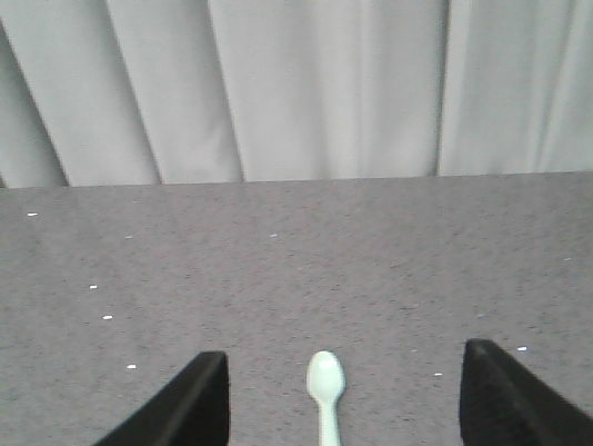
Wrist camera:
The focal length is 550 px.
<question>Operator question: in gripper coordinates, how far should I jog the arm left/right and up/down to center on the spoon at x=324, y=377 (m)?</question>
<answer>It's 0.01 metres left and 0.23 metres down.</answer>
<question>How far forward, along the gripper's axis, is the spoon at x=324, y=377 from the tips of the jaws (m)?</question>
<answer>0.32 metres.</answer>
